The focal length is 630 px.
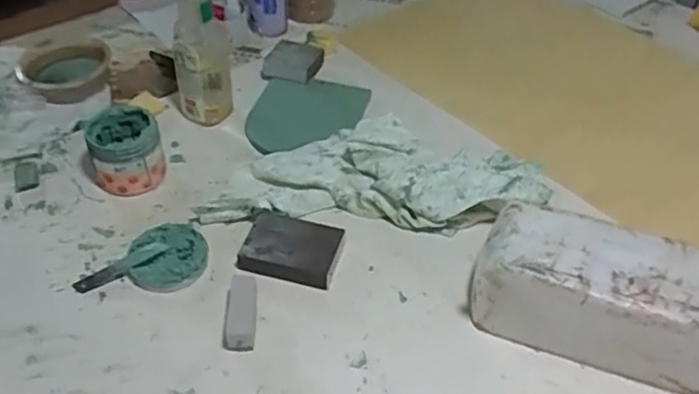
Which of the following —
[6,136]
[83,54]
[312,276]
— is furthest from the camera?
[83,54]

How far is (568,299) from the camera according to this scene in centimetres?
56.0

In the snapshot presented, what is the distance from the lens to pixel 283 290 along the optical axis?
0.647m

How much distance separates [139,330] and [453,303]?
315 mm

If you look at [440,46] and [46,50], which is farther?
[440,46]

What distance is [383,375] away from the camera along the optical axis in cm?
59.4

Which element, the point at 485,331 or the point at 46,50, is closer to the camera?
the point at 485,331

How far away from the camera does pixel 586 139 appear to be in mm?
858

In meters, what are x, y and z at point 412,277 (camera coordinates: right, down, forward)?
(0.068, 0.087, 0.674)

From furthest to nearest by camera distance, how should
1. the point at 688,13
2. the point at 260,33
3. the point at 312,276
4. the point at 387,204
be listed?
the point at 688,13 → the point at 260,33 → the point at 387,204 → the point at 312,276

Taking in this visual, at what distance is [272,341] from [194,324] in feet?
0.254

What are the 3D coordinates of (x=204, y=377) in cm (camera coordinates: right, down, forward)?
(-13.4, 16.8, 58.3)

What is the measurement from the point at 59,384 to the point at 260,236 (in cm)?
23.6

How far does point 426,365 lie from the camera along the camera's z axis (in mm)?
601

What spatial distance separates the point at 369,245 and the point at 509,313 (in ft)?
0.580

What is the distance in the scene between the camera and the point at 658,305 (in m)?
0.544

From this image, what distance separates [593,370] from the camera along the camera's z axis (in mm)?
592

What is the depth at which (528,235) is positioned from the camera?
596 mm

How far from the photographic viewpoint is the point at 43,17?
913 mm

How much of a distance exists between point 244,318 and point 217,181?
8.76 inches

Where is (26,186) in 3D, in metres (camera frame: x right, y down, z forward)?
(-0.376, -0.012, 0.733)

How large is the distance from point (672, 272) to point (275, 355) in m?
0.375

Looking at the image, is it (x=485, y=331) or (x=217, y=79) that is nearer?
(x=485, y=331)
